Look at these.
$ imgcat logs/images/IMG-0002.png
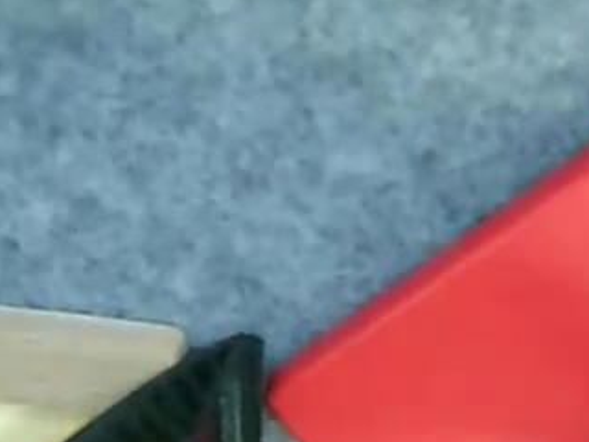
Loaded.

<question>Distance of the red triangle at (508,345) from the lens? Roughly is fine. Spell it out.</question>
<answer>Eleven centimetres.</answer>
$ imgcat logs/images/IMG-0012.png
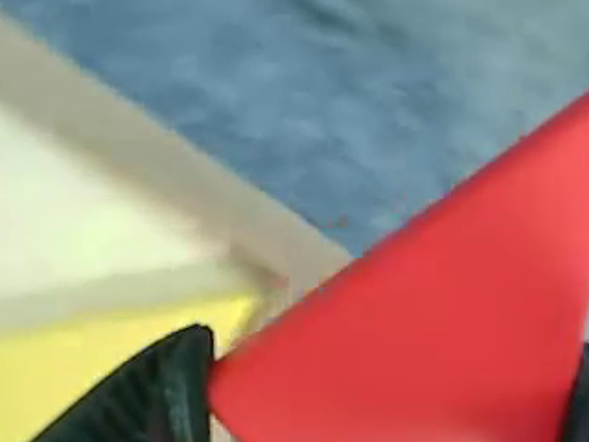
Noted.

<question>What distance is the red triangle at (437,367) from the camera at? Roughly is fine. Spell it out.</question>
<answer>Eleven centimetres.</answer>
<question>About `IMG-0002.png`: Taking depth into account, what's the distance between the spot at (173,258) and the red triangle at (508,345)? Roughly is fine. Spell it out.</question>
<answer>Five centimetres.</answer>
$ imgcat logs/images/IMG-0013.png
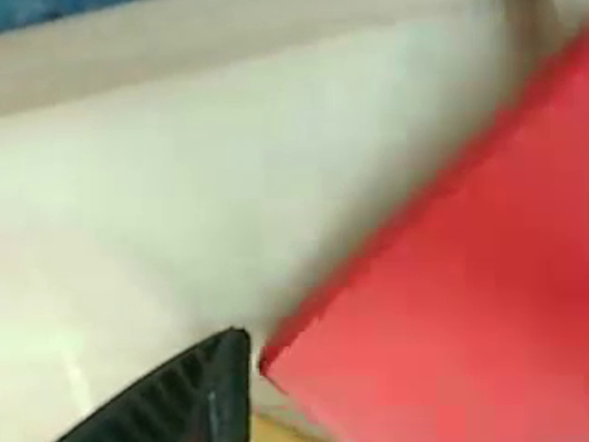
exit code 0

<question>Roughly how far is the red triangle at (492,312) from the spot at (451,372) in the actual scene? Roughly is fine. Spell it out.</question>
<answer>One centimetre.</answer>
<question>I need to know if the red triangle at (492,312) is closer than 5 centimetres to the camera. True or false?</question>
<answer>False.</answer>
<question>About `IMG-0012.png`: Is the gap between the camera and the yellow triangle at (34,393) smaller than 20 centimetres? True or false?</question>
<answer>True.</answer>
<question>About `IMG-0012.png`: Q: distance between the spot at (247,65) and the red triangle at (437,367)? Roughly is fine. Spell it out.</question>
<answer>Seven centimetres.</answer>
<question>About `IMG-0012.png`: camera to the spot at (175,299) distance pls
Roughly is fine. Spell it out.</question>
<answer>Sixteen centimetres.</answer>
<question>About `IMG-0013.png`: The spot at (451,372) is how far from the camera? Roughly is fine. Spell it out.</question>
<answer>Twelve centimetres.</answer>
